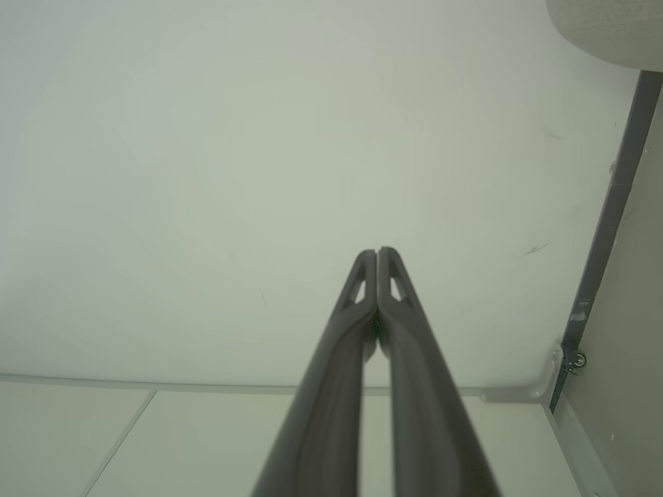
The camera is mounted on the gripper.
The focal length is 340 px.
In this picture, how far from the camera is the point at x=525, y=145 in inches?
Approximately 26.2 inches
What's the z-distance of the point at x=106, y=263 from the camera in inches?
Approximately 36.0 inches
Tell me the distance from the viewpoint to the point at x=457, y=254. (Unit: inches)
Approximately 31.8 inches
